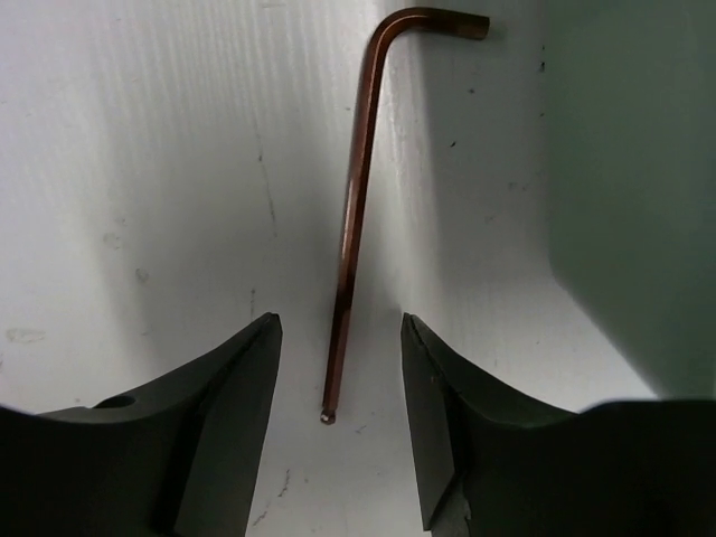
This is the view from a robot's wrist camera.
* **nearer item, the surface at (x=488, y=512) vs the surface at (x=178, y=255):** The surface at (x=488, y=512).
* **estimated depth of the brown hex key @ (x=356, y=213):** 14.7 cm.
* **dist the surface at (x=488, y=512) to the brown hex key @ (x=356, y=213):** 10.3 cm.
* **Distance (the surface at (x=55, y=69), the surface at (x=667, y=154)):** 19.3 cm.
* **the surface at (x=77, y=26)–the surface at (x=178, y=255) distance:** 7.4 cm.
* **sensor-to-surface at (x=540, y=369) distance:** 16.7 cm.
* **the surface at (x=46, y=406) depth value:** 16.9 cm.
